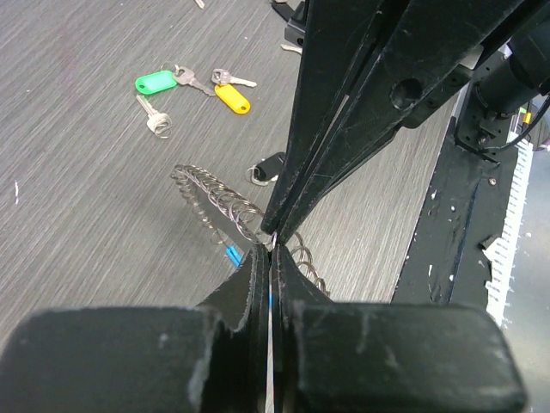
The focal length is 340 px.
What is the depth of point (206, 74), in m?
0.394
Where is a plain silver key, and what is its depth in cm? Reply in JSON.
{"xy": [222, 77], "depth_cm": 39.3}
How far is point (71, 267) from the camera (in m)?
0.298
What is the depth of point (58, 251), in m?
0.300
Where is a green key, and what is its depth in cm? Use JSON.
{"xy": [155, 82], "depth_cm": 36.9}
